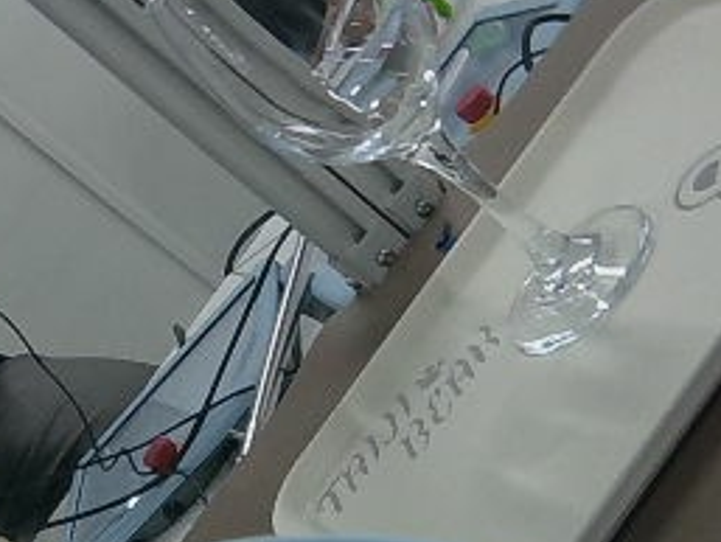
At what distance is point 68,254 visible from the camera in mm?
2501

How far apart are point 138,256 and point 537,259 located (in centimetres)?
209.5

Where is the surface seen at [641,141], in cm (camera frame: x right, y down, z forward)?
(11.6, -5.3, 56.0)

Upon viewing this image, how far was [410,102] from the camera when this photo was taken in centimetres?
47.2

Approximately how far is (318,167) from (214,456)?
37.6cm

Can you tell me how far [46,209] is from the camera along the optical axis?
2.481 meters

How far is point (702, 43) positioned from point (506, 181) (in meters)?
0.102

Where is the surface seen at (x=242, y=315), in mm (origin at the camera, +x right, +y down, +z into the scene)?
(-99, 38, 1088)

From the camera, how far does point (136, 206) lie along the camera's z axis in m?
2.545

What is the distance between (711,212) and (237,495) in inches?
11.34

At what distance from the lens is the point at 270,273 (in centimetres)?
113.7

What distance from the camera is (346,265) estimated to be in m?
0.681

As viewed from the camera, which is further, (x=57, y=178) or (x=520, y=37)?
(x=57, y=178)

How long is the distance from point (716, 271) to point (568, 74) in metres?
0.258

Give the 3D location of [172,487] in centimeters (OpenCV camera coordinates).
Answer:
(-14.4, 16.6, 98.5)

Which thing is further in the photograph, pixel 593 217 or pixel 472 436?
pixel 593 217

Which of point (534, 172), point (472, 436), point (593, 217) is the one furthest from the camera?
point (534, 172)

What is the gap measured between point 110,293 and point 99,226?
5.26 inches

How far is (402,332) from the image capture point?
60.1 centimetres

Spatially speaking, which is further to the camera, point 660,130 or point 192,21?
point 660,130

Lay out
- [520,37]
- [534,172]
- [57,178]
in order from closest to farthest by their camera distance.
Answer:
1. [534,172]
2. [520,37]
3. [57,178]

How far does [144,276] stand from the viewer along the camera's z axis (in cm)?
255.7

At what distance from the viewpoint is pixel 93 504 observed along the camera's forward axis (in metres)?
1.106
